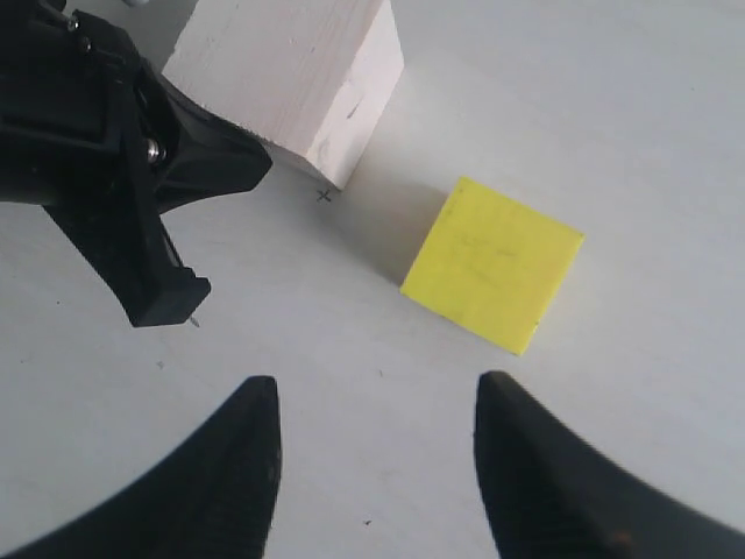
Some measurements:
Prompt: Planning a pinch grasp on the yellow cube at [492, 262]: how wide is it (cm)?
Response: 6

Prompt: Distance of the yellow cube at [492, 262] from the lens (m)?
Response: 0.25

